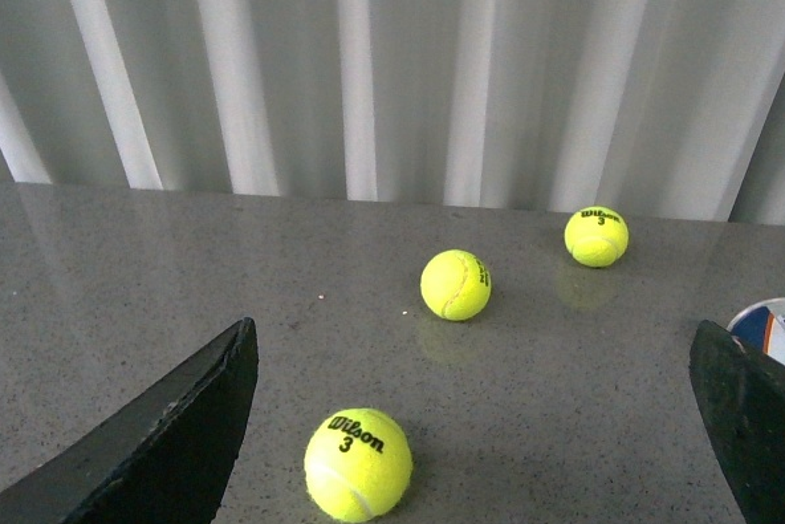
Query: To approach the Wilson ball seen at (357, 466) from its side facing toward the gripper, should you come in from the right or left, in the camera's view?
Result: Right.
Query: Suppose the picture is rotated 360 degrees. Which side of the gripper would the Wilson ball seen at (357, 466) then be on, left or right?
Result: Left.
